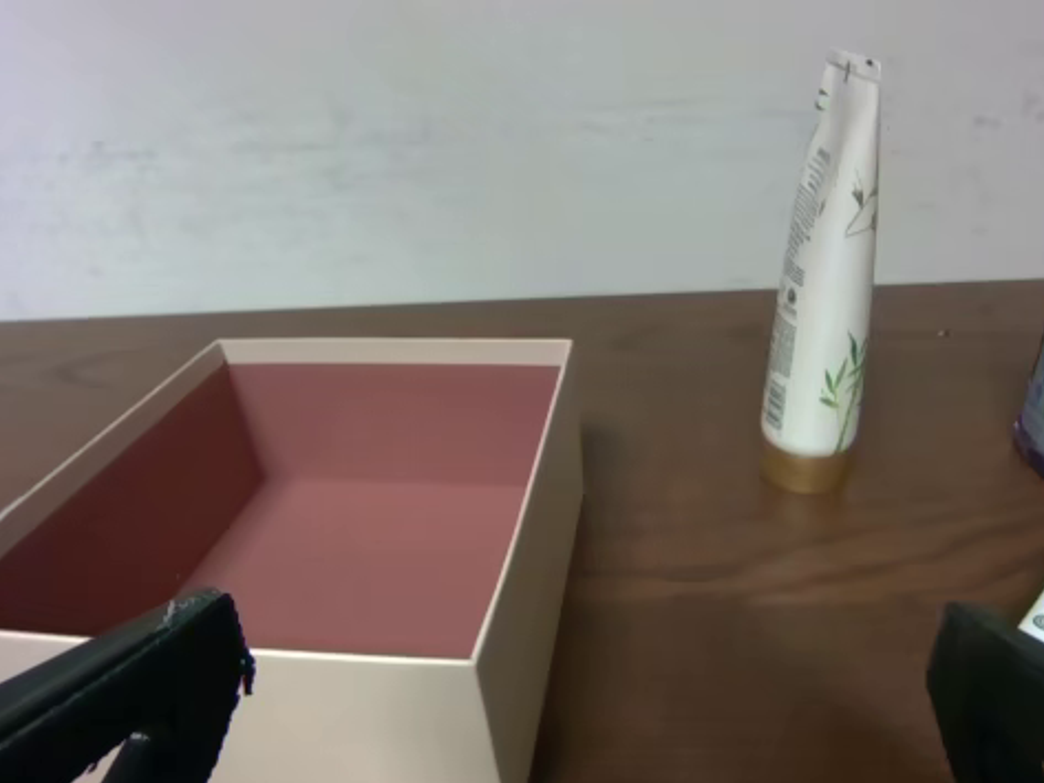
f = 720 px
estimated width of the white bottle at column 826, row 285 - 0.038 m.
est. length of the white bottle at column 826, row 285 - 0.205 m.
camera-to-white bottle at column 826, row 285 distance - 0.317 m.
